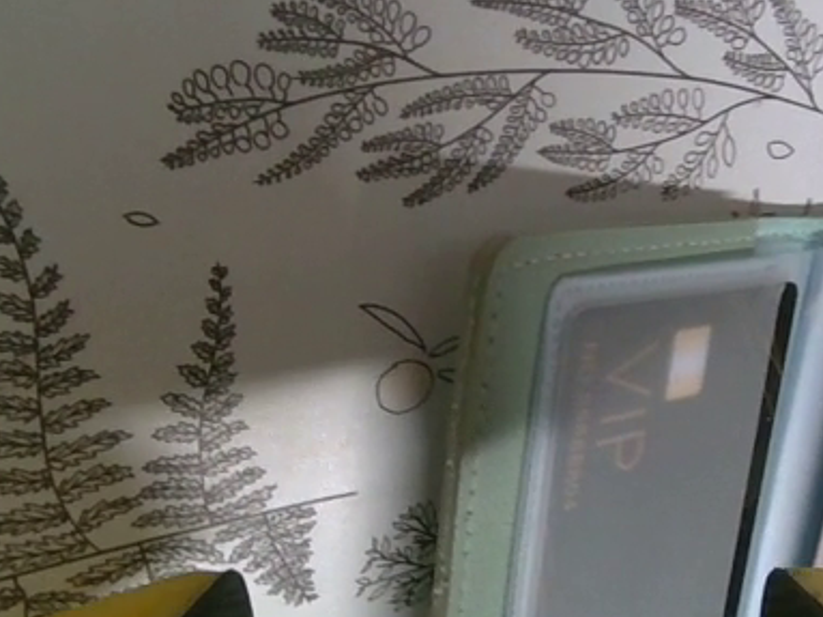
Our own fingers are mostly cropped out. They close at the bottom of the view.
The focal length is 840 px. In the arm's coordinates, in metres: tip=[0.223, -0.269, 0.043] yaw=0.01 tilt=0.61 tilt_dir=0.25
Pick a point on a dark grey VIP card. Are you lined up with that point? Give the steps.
Dark grey VIP card: pixel (658, 409)
Going straight down, the gripper lands at: (387, 495)
Offset right in the image: about 0.039 m
Offset up in the image: about 0.008 m
Image right, in the arm's axes = (cos(yaw), sin(yaw)) = (cos(0.01), sin(0.01)) = (1.000, 0.010)
Image up, in the arm's axes = (-sin(yaw), cos(yaw)) = (-0.010, 1.000)
Move = offset right * image right + offset up * image up = 0.039 * (1.000, 0.010) + 0.008 * (-0.010, 1.000) = (0.039, 0.008) m
New position = tip + move = (0.223, -0.269) + (0.039, 0.008) = (0.262, -0.261) m
Distance to move = sqrt(0.039^2 + 0.008^2) = 0.040 m
Lined up (within 0.02 m)? 0.040 >= 0.02, so no
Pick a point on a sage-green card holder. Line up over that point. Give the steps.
Sage-green card holder: pixel (619, 521)
Going straight down, the gripper lands at: (387, 495)
Offset right in the image: about 0.032 m
Offset up in the image: about -0.008 m
Image right, in the arm's axes = (cos(yaw), sin(yaw)) = (cos(0.01), sin(0.01)) = (1.000, 0.010)
Image up, in the arm's axes = (-sin(yaw), cos(yaw)) = (-0.010, 1.000)
Move = offset right * image right + offset up * image up = 0.032 * (1.000, 0.010) + (-0.008) * (-0.010, 1.000) = (0.032, -0.008) m
New position = tip + move = (0.223, -0.269) + (0.032, -0.008) = (0.255, -0.277) m
Distance to move = sqrt(0.032^2 + (-0.008)^2) = 0.033 m
Already lined up (within 0.02 m)? 0.033 >= 0.02, so no
